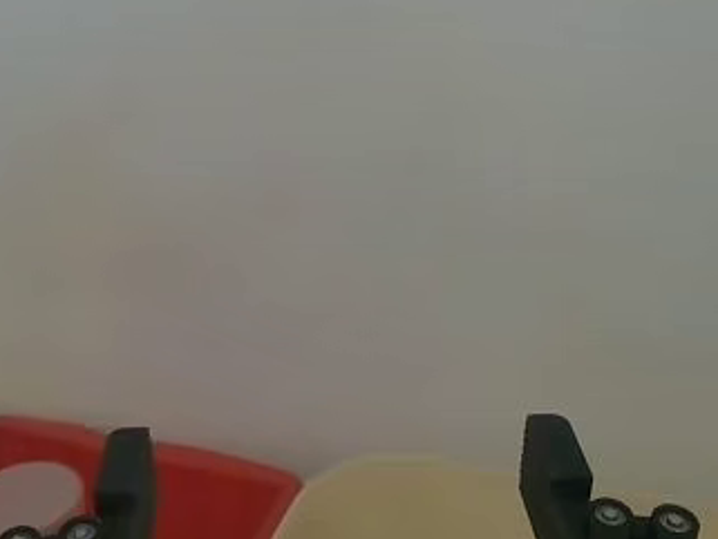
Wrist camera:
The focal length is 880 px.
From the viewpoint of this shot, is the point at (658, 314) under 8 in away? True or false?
false
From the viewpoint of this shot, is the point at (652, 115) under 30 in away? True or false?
true
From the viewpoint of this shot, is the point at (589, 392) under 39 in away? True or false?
true
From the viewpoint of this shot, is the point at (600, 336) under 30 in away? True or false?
true
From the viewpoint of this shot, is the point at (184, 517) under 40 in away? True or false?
true
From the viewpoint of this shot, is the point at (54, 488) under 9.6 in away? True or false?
false
